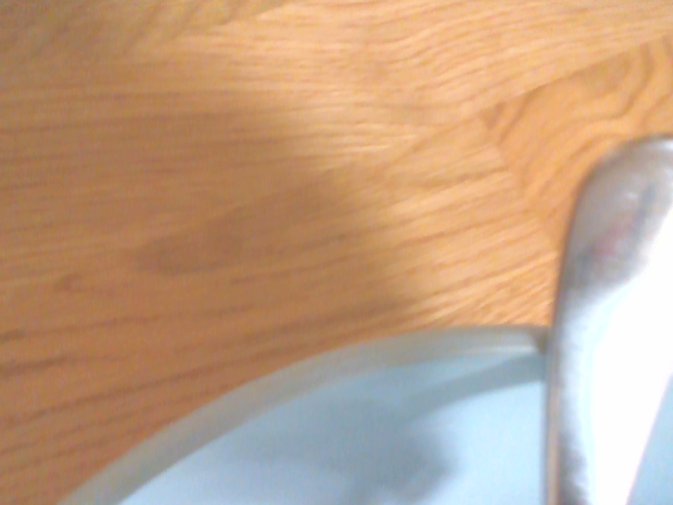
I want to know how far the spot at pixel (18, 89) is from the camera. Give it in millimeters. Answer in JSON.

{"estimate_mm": 192}

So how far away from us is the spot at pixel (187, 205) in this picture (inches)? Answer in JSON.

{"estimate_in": 7.7}

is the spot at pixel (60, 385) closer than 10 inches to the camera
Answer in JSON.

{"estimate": true}

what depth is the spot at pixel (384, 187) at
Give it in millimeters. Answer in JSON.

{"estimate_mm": 212}

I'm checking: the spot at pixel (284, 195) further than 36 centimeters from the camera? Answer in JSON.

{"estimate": false}

